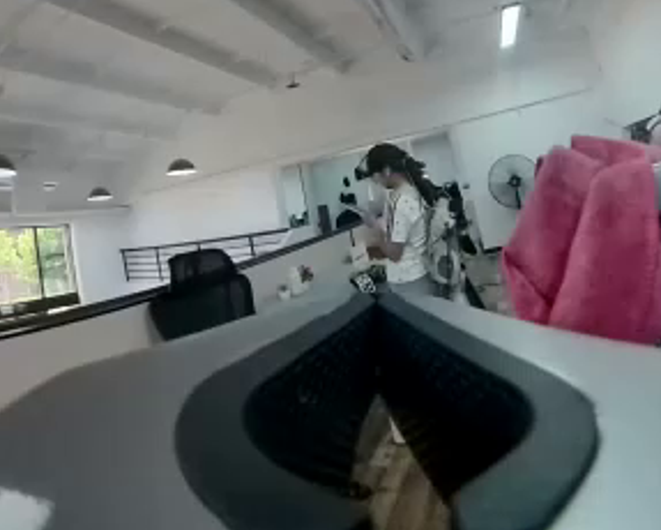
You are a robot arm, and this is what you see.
<question>If I'm looking through this camera, how far away is point (427, 38)? Measure in m.</question>
<answer>about 4.32 m</answer>
<question>Is point (270, 95) less than 10 m away from where the picture was taken?</question>
<answer>yes</answer>
<question>Measure point (130, 141) to point (213, 146), straight line. Measure in m.</question>
<answer>about 1.64 m</answer>
<question>Quick one: depth of point (224, 213)? Measure in m.</question>
<answer>about 6.32 m</answer>
<question>Determine whether point (540, 91) is positioned farther from the camera than point (130, 141).</question>
<answer>no</answer>
<question>Looking at this photo, is point (213, 146) or point (452, 40) farther from where the picture was taken?</question>
<answer>point (213, 146)</answer>
